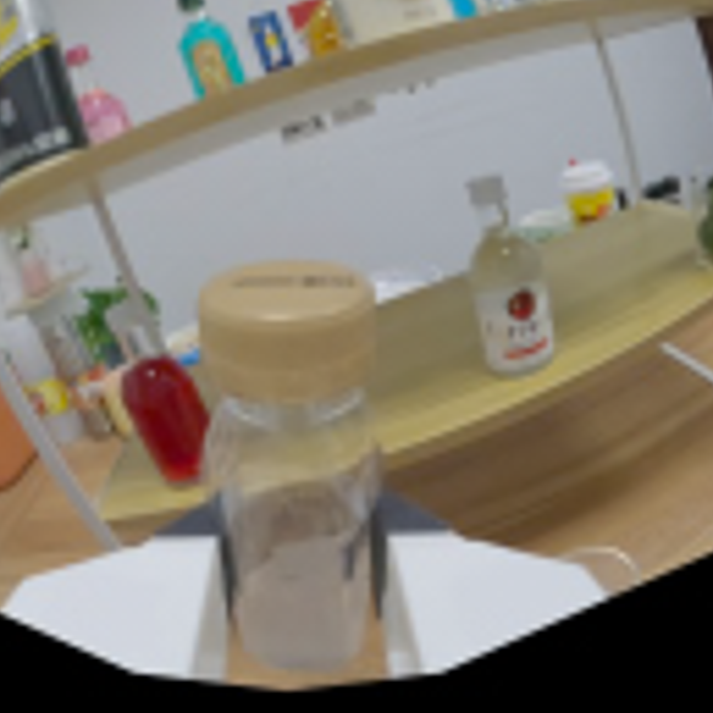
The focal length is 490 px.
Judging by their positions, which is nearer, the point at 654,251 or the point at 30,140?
the point at 30,140

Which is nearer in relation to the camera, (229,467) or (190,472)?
(229,467)

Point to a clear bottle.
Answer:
(295, 533)

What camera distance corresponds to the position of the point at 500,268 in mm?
217

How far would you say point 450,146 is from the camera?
1.924 m

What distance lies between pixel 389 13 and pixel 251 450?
0.568 feet

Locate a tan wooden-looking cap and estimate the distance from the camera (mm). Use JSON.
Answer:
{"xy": [290, 328], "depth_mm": 74}

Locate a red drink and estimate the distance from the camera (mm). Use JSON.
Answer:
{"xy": [168, 417], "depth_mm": 222}

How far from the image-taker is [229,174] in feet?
6.058

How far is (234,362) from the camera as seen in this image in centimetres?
7.7

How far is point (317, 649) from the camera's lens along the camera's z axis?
117 mm

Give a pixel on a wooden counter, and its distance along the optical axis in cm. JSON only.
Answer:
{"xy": [610, 367], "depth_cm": 22.6}

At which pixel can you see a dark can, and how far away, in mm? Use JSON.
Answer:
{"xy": [13, 58], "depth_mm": 140}

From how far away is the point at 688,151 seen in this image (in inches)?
82.43

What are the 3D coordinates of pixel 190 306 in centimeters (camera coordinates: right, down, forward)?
(-73.3, -20.8, 205.2)

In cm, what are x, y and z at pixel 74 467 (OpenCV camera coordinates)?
(-39.4, 18.0, 60.4)

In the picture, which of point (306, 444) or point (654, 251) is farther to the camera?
point (654, 251)

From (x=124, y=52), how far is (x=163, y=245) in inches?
34.88

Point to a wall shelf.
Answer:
(500, 52)

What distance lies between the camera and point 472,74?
1.809m

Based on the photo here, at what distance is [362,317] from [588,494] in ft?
1.122

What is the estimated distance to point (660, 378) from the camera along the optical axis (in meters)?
0.416

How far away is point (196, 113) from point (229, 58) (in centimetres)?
14.0
